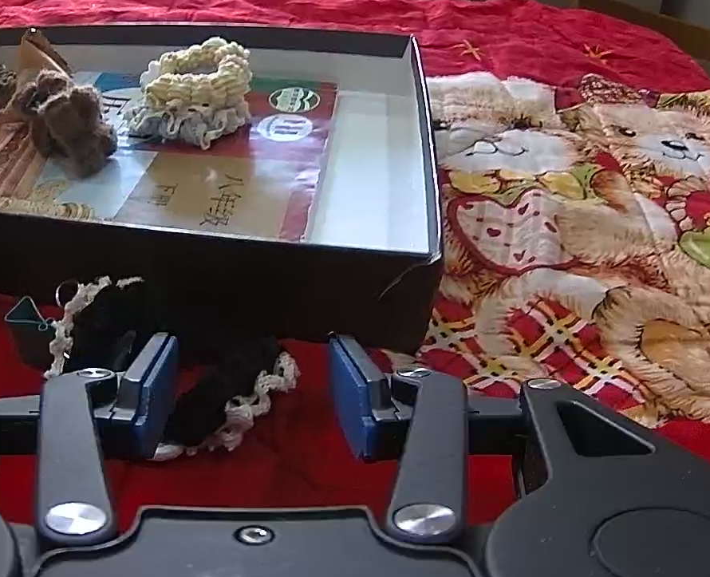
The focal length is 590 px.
The range from the camera to the spot at pixel x=67, y=203 is 246 mm.
The range from the camera to the spot at pixel x=636, y=147 is 329 mm.
From the lens, the spot at pixel x=412, y=280 is about 185 mm away.
Looking through the camera, the spot at pixel x=569, y=401 is about 89 mm away.
From where the picture was taken, the spot at pixel x=354, y=14 is about 486 mm away.
